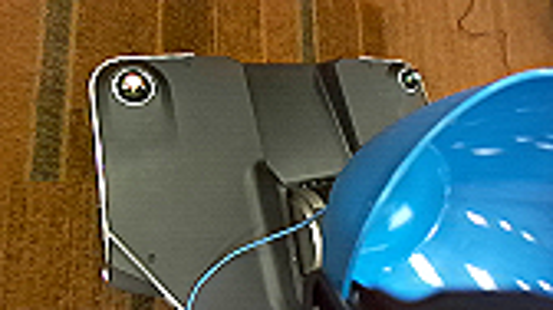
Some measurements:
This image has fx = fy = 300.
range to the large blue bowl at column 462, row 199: 7.0 inches
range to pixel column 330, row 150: 22.2 inches
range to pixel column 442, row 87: 44.8 inches
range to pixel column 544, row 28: 61.1 inches
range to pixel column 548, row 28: 61.7 inches
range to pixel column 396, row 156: 4.7 inches
